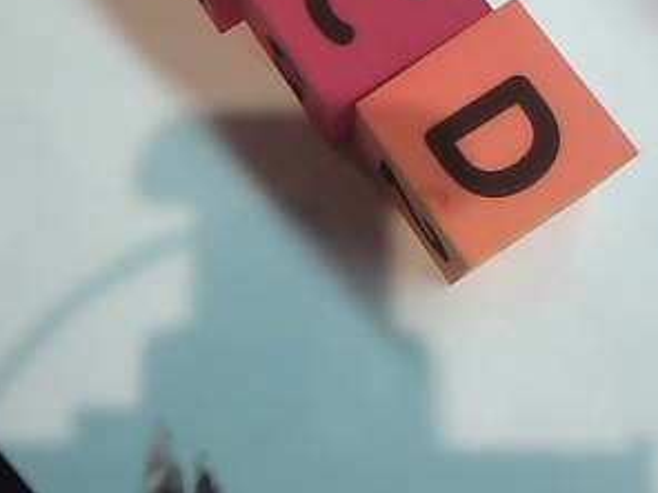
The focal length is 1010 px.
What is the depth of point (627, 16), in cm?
30.6
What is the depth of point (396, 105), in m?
0.252
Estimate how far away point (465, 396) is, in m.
0.283
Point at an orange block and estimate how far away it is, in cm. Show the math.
Pixel: (485, 138)
Opposite edges: (431, 54), (544, 219)
Apparent size = √((544 - 431)² + (219 - 54)²) = 200 px
Real size ≈ 4.9 cm
Distance from the camera = focal length · real size / apparent size = 1010 · 4.9 / 200 = 24.7 cm
